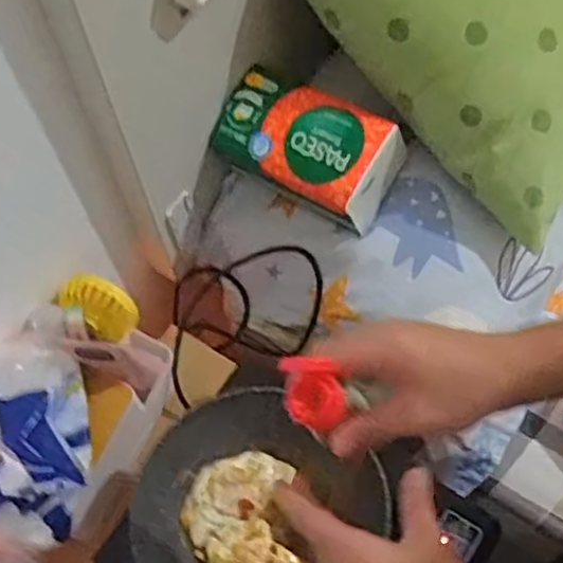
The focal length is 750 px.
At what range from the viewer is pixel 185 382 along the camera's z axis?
900 mm

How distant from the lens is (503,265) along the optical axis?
837mm

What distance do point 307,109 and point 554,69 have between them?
0.248 metres

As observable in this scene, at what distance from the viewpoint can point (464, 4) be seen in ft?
2.419

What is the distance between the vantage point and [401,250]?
0.838 m

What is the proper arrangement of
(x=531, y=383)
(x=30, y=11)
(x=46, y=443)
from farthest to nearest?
(x=46, y=443) > (x=30, y=11) > (x=531, y=383)

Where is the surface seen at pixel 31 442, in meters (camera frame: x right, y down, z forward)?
(-0.230, 0.149, 0.688)

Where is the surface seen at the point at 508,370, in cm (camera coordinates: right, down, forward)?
(14.1, 5.6, 45.8)

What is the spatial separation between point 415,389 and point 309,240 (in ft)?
1.425

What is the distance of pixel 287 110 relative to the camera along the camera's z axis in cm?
83.1

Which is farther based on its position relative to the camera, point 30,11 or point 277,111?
point 277,111

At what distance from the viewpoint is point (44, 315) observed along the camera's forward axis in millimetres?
777

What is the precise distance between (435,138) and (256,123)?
189mm

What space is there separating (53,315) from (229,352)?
22.9 centimetres

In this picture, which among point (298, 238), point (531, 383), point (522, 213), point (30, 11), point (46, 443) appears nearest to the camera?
point (531, 383)

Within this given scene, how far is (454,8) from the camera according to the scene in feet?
2.421

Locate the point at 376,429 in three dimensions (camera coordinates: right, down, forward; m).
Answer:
(0.061, 0.095, 0.473)

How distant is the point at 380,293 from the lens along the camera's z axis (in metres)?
0.839

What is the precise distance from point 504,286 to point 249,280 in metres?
0.299

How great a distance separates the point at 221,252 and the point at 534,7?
428 millimetres

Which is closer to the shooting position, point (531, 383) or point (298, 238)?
point (531, 383)

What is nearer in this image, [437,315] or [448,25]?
[448,25]

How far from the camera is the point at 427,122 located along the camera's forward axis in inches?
31.80
